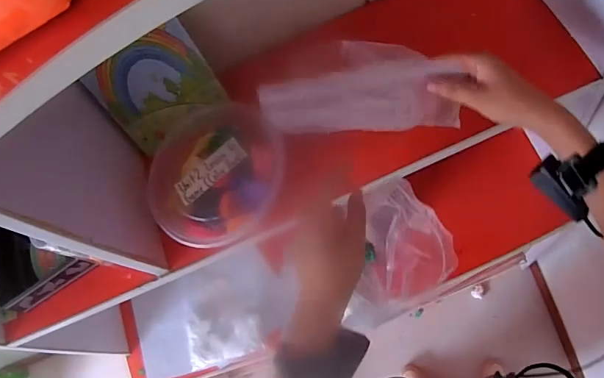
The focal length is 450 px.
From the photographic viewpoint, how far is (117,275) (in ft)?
1.930

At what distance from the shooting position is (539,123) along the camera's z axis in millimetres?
354

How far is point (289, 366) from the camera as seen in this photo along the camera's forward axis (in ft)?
1.211

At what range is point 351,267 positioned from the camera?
14.61 inches

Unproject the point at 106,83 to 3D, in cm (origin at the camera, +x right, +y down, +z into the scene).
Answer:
(-24.8, -13.6, 52.4)

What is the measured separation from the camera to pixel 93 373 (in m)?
1.793

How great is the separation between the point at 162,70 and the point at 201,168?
14.3cm

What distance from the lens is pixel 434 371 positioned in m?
1.270

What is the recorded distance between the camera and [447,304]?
4.409ft

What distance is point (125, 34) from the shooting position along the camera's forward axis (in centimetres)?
21.6

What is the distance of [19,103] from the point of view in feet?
0.739

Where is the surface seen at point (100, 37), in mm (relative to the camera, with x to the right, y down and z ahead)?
(-107, -81, 213)

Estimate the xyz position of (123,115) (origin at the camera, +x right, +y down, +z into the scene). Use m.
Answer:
(-0.241, -0.101, 0.571)
